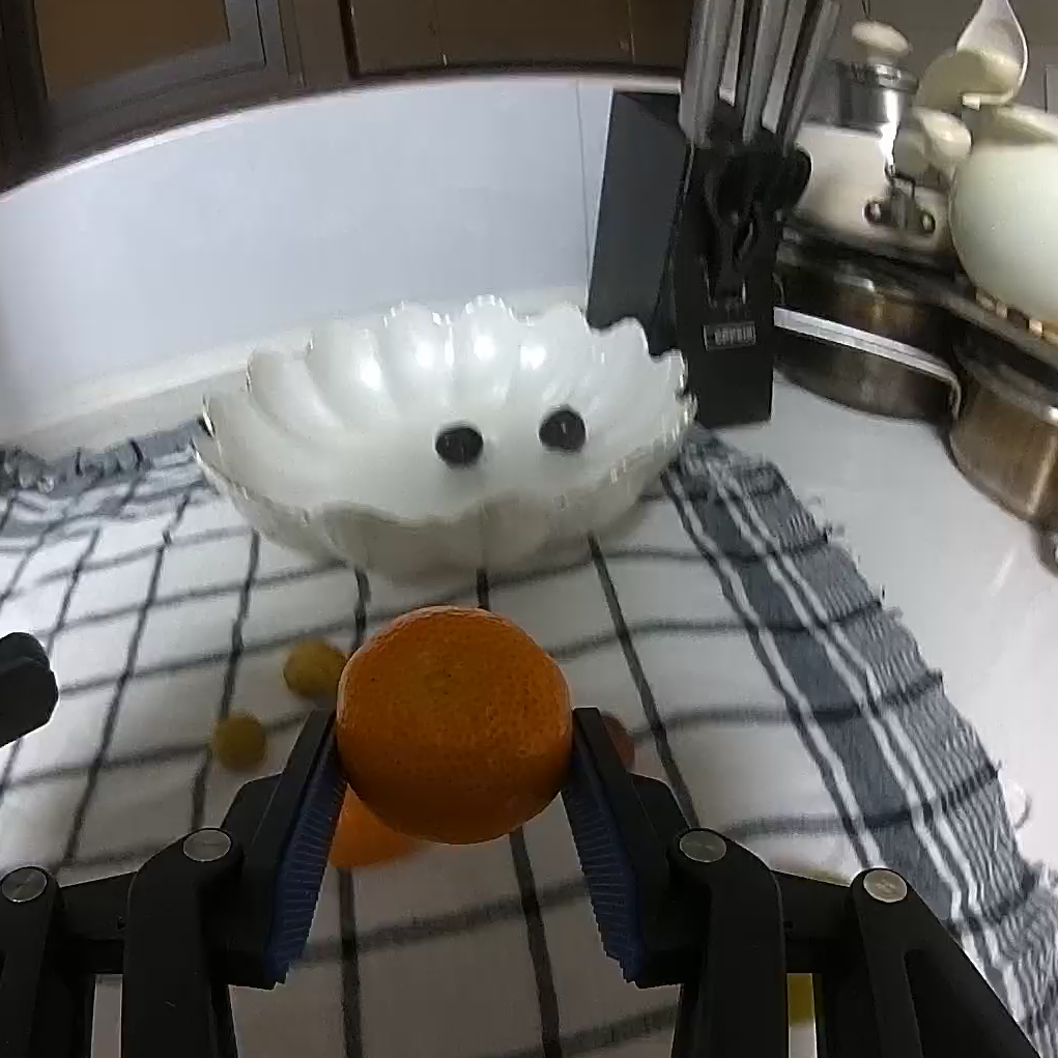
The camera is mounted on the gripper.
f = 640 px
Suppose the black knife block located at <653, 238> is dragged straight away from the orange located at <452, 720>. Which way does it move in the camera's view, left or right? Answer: Right
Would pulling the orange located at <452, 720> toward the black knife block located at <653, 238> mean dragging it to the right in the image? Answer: Yes
